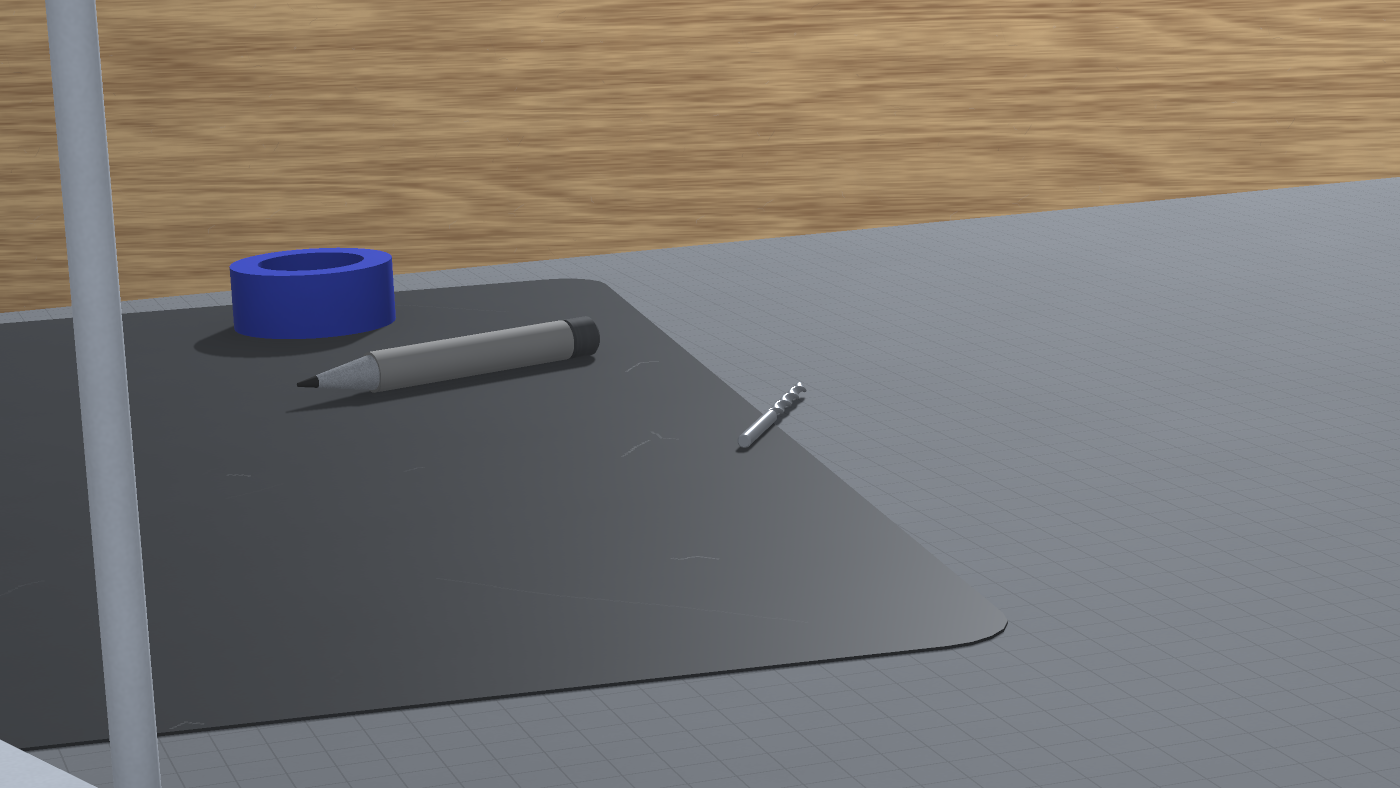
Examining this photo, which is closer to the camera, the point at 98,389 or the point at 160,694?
the point at 98,389

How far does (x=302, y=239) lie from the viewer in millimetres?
4135

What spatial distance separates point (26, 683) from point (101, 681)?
0.014 meters

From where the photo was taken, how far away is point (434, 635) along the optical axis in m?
0.585

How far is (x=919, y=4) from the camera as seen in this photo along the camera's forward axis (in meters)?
3.949

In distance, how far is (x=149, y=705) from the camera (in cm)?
42.8

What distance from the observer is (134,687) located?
42.6 centimetres

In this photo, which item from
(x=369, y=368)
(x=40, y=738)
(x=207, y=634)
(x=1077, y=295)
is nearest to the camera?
(x=40, y=738)

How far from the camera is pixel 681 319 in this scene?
0.897 meters

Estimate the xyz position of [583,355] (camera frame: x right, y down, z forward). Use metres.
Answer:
(-0.033, -0.011, 0.843)

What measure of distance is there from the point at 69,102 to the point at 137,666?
0.263 feet

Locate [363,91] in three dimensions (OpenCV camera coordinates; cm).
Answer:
(-45.6, -41.0, 407.8)

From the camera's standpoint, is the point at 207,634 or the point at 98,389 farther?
the point at 207,634

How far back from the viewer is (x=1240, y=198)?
1079 millimetres

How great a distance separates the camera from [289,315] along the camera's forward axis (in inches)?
34.95

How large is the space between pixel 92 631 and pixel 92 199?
0.670ft

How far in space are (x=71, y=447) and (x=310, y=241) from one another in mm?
3402
